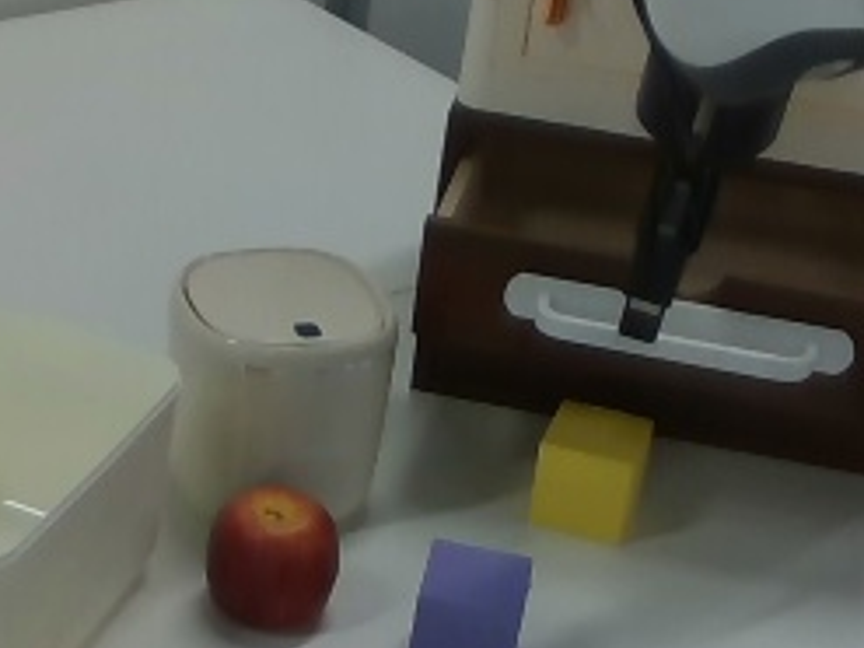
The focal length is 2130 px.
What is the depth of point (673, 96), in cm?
105.2
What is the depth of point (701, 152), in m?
1.062
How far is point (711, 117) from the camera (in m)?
1.048
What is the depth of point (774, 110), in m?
1.052
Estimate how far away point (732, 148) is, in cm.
106.0
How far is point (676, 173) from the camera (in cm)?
107.4
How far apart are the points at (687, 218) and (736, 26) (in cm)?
23.6
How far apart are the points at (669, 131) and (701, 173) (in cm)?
2.7
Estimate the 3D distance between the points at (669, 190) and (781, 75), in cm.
21.0
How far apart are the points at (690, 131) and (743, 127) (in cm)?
2.6
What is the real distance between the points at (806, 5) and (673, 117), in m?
0.223
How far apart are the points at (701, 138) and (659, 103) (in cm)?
2.8
